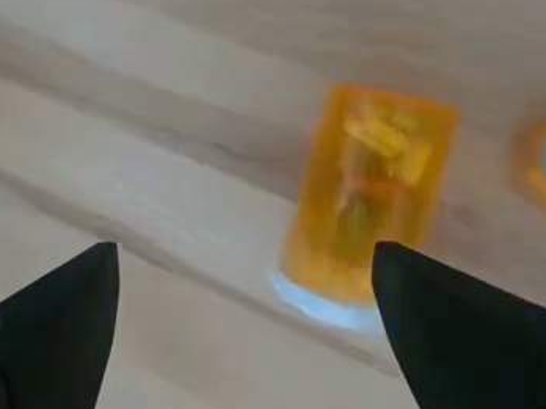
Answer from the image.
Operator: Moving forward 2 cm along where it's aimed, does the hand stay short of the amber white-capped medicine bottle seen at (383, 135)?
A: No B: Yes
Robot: B
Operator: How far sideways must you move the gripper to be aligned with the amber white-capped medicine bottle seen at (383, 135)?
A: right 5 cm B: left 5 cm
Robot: A
